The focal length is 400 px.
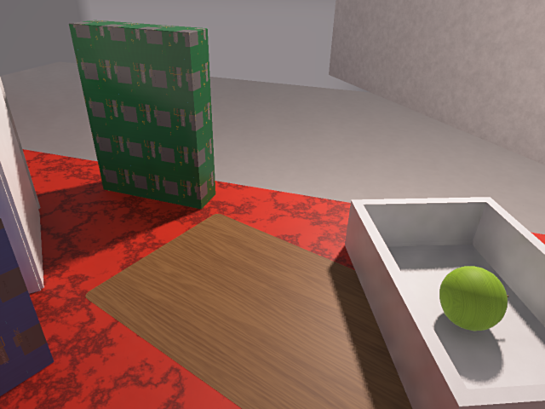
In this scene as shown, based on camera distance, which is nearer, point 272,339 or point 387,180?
point 272,339

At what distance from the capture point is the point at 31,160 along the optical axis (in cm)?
80.1

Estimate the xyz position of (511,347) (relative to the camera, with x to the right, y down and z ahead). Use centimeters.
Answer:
(25.4, 15.1, 42.3)

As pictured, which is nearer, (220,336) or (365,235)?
(220,336)

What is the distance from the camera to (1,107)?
49.5 centimetres

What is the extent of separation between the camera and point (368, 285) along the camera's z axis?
47.8cm

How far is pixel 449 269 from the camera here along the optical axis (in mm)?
532

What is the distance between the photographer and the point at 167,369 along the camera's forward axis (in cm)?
39.1

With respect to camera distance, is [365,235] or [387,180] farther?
[387,180]

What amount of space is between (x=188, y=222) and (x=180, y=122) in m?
0.153

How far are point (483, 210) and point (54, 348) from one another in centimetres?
55.7

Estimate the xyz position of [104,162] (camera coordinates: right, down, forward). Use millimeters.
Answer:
(-284, -71, 672)

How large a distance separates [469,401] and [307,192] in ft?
7.177

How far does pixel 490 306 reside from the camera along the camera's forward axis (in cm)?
40.2

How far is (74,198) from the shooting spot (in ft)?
2.217

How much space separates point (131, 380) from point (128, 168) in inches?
14.88

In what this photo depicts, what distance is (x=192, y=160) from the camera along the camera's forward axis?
0.614 meters
